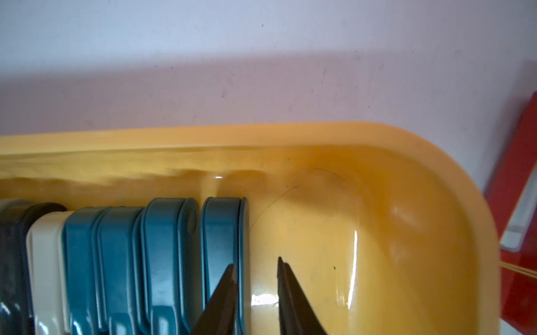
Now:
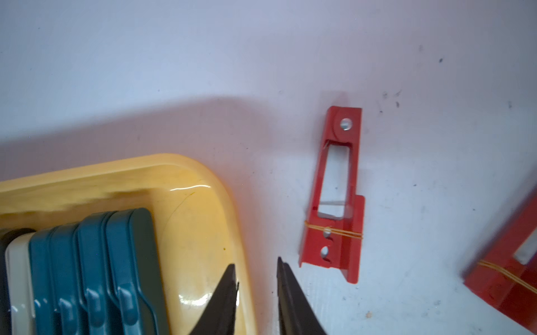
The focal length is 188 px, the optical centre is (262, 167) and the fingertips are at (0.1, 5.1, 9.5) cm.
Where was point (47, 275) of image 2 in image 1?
[91, 277]
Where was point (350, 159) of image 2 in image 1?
out of view
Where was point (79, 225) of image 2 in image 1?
[143, 212]
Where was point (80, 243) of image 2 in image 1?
[145, 237]
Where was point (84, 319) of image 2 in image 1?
out of view
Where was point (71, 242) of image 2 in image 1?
[131, 235]
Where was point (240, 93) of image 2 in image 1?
[390, 49]
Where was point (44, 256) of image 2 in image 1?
[86, 249]
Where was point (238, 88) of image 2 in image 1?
[386, 43]
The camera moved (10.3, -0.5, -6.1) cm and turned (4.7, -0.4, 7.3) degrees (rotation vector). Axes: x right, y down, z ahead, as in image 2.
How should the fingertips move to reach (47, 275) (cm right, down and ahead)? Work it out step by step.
Same point in image 1: (91, 277)
Lens distortion: small
Without the rotation = (91, 277) rotated by (-4.7, 0.4, -7.3) degrees = (101, 320)
Shift in x = 101 - 47 = 54 px
Pixels from centre = 101 - 262 = -161 px
Depth = (focal length * move right - pixels from centre * move ahead) / shift = (188 * 10.3 - (-161) * (-6.1)) / 54 = (1936.4 - 982.1) / 54 = 954.3 / 54 = 17.7 cm
Right of the camera ≈ -20.3 cm
Down from the camera ≈ 9.5 cm
Offset = (right, down, depth) - fingertips = (-20.3, 9.5, 17.7) - (0.1, 5.1, 9.5) = (-20.4, 4.4, 8.2) cm
Is that point where the fingertips would close? no
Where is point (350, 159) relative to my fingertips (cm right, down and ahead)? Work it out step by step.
Same point in image 1: out of view, so can't triangulate
Depth by eye ≈ 17.0 cm
Right of the camera = (x - centre x) * depth / focal length = (350 - 262) * 17.0 / 188 = 8.0 cm
Down from the camera = (y - centre y) * depth / focal length = (159 - 167) * 17.0 / 188 = -0.7 cm
Offset = (right, down, depth) - fingertips = (8.0, -0.7, 17.0) - (0.1, 5.1, 9.5) = (7.9, -5.8, 7.5) cm
Is that point where the fingertips would close? no
